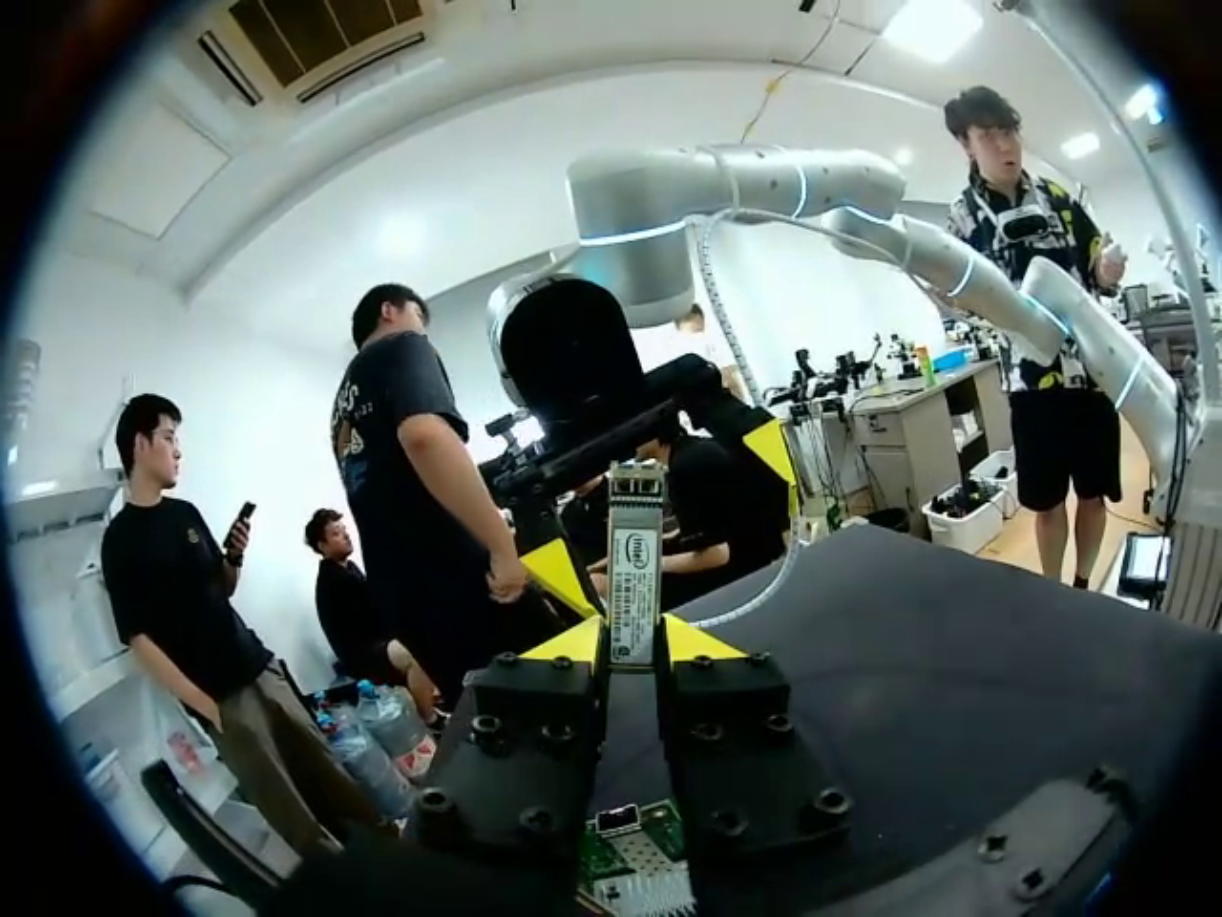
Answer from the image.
- lens-to-module seen at (634, 570) distance: 3.9 in
- the module seen at (634, 570) aperture needed: 0.5 in
